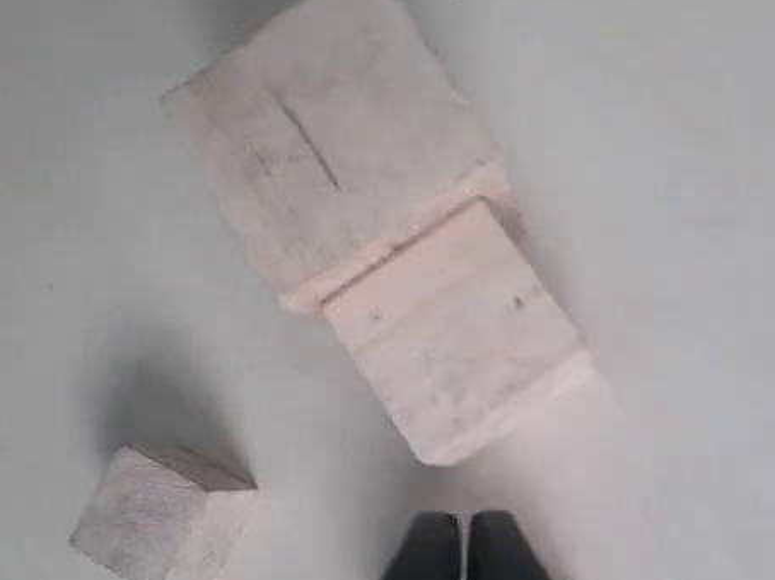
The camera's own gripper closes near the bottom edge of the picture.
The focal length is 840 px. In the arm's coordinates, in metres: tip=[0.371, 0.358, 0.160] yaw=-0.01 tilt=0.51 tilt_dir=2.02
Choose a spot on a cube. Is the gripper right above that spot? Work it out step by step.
Cube: pixel (164, 517)
Spot straight below the gripper: (571, 484)
Error right in the picture ≈ -0.132 m
Error up in the picture ≈ -0.012 m
Picture right, in the arm's axes = (cos(yaw), sin(yaw)) = (cos(-0.01), sin(-0.01)) = (1.000, -0.010)
Picture up, in the arm's axes = (-sin(yaw), cos(yaw)) = (0.010, 1.000)
Move = error right × picture right + error up × picture up = -0.132 × (1.000, -0.010) + (-0.012) × (0.010, 1.000) = (-0.132, -0.011) m
Goal = tip + move = (0.371, 0.358) + (-0.132, -0.011) = (0.239, 0.347) m
Distance to move = √((-0.132)² + (-0.011)²) = 0.132 m
Lined up (within 0.02 m)? 0.132 ≥ 0.02, so no
